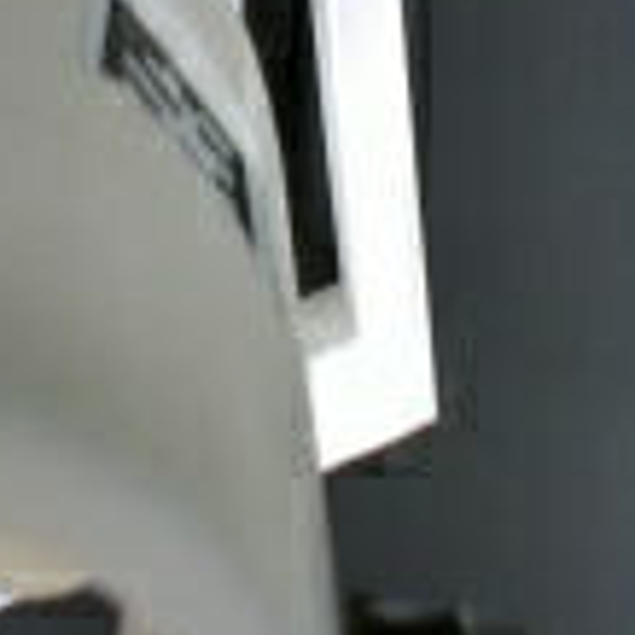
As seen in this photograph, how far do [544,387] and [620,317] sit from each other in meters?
0.027

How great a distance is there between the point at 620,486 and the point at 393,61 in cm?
12.6

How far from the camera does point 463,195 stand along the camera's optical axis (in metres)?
0.292

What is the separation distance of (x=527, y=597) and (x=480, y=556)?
0.74 inches

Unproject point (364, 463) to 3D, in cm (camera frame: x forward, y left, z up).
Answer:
(30.3, -1.5, -2.6)

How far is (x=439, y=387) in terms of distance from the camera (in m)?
0.302

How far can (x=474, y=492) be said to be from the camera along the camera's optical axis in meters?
0.310

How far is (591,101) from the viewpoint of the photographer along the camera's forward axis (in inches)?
11.52

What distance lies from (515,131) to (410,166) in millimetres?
50

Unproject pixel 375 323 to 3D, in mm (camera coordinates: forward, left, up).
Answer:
(264, -17, -1)

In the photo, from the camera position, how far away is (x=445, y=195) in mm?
291

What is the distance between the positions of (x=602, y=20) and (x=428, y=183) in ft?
0.199

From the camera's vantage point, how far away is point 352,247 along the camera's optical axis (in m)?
0.259

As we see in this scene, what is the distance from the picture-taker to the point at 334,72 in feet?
0.815

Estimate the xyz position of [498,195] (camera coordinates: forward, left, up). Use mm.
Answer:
(293, -57, 22)

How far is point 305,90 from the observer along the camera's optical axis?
10.93 inches

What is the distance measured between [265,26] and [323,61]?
24 mm

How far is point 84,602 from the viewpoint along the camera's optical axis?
297 mm
